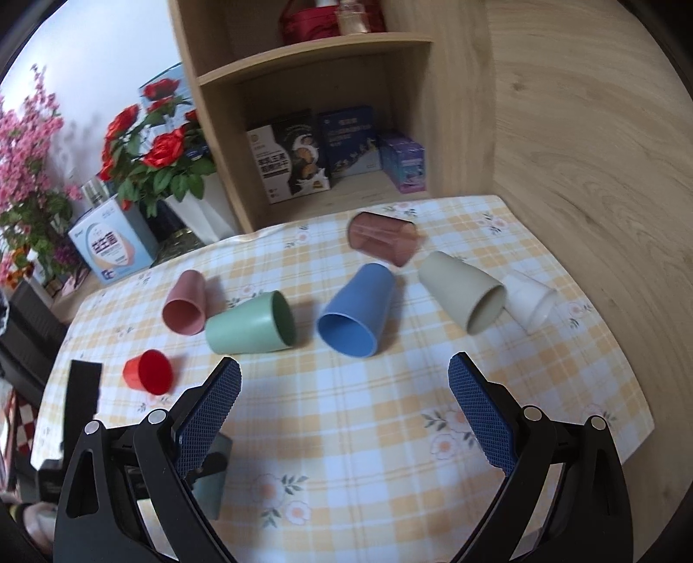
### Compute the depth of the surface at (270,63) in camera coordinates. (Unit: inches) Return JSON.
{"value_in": 13.3}

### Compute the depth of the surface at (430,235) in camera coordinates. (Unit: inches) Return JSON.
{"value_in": 17.5}

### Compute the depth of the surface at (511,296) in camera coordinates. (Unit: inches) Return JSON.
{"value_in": 10.8}

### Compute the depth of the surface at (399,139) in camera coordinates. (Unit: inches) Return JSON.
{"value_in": 23.8}

